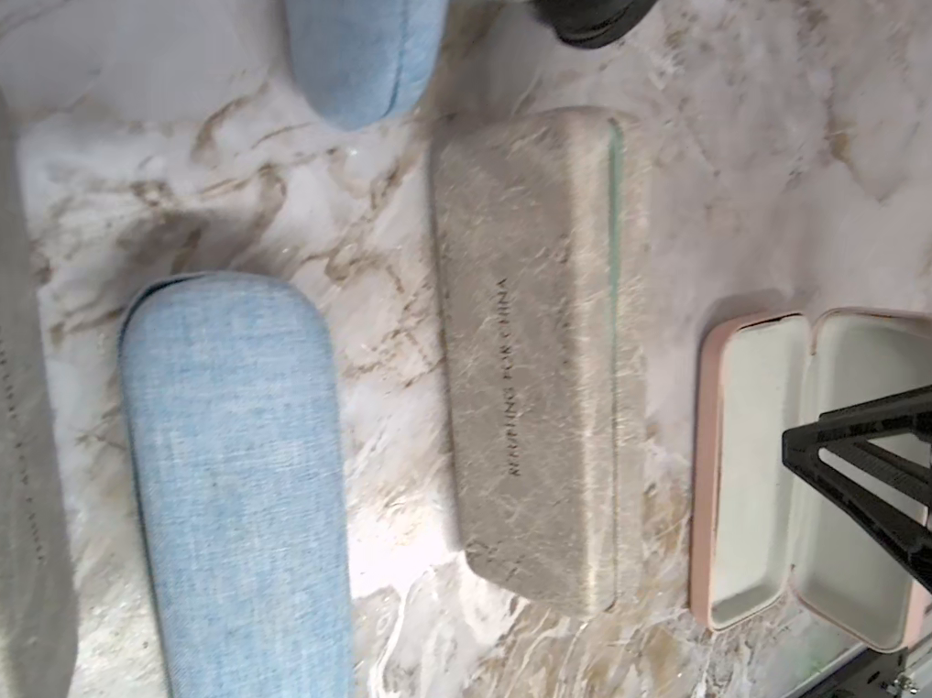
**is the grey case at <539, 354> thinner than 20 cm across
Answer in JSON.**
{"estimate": true}

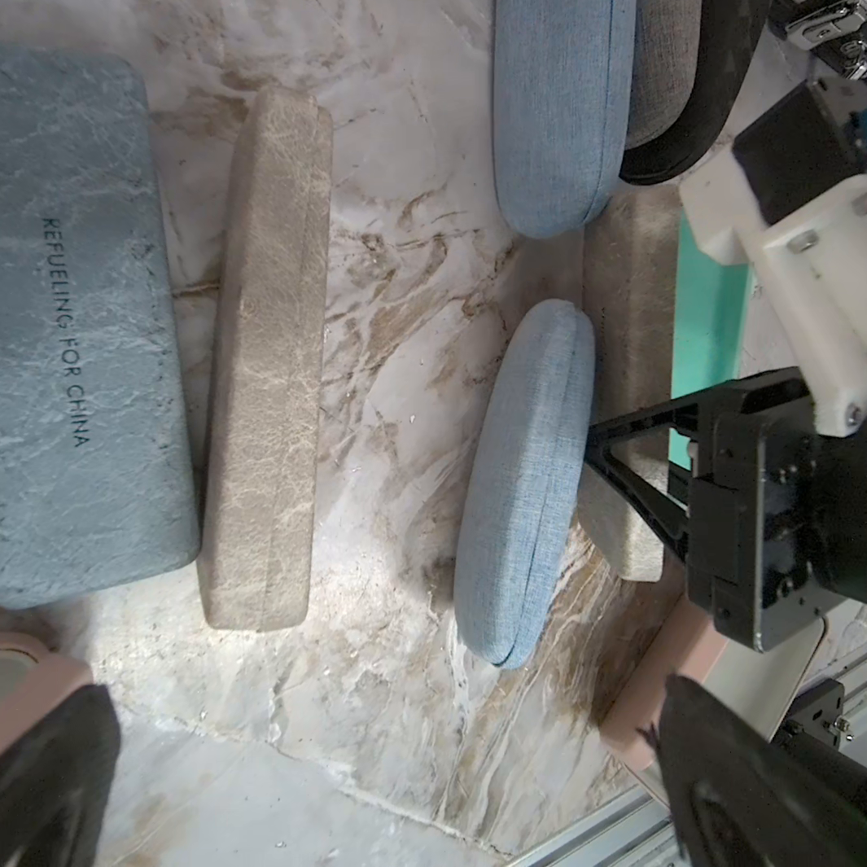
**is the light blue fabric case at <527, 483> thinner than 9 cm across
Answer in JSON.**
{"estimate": true}

